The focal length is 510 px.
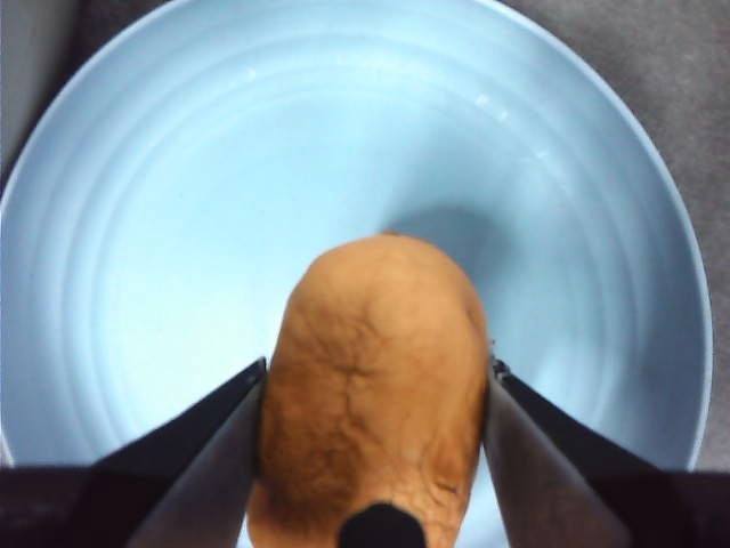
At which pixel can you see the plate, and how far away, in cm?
[172, 204], 16.7 cm

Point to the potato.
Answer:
(370, 377)

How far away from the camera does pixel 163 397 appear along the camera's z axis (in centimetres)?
17.2

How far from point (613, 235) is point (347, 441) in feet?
0.304

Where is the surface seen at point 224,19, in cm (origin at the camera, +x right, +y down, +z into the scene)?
(-4.1, -7.0, 14.2)

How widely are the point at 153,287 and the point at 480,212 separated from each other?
0.356 ft

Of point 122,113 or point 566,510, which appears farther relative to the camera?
point 122,113

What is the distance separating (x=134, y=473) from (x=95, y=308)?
0.116 meters

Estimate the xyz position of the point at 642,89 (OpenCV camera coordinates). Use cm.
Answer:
(7.6, -5.2, 14.7)

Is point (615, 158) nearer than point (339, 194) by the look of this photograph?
Yes

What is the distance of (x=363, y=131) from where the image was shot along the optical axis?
15.5 cm

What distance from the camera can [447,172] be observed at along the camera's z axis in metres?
0.152

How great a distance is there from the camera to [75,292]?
0.167 meters

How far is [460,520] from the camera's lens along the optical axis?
0.104 metres

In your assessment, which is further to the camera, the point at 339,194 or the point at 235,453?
the point at 339,194

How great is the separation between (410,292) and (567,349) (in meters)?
0.069

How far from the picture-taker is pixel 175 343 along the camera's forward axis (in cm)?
17.1

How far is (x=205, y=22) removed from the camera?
14.2cm

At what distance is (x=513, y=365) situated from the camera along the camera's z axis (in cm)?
15.6
